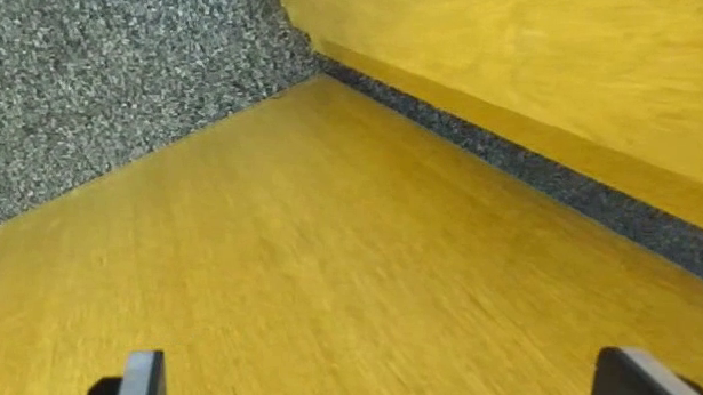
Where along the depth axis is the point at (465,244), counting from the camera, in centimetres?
It's roughly 54.9 centimetres from the lens.
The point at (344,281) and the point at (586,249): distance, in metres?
I get 0.158 metres.
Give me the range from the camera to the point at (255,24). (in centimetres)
About 110.9 centimetres.
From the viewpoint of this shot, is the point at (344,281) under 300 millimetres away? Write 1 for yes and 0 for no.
0
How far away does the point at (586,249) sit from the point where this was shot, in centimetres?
49.4 centimetres.
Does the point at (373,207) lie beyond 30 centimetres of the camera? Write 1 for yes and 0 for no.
1
